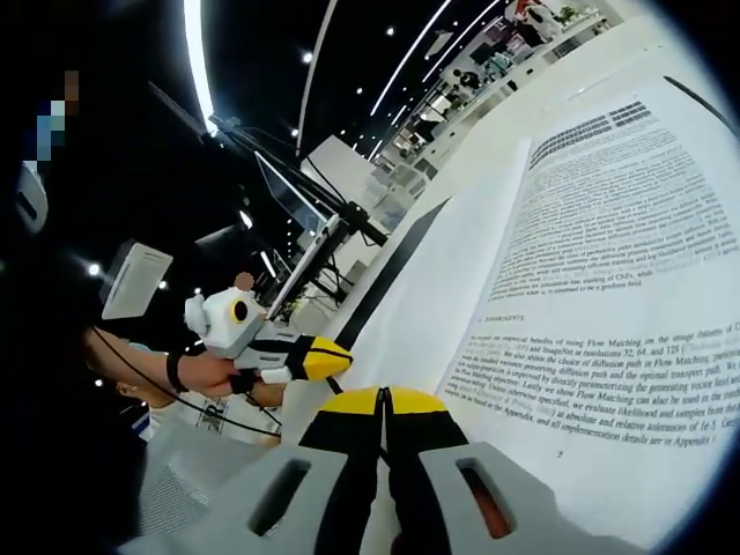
Ranking the point at (401,334) and the point at (571,257) by depth, the farther comes out as the point at (401,334).
From the lens, the point at (267,103) is about 245.5 cm away.
The distance between the lens and the point at (333,142) is 432.0 cm.
Measured point to point, the point at (267,103) and the point at (567,214) are 378.3 cm apart.
From the viewpoint of this photo, the point at (567,214) is 10.1 cm away.
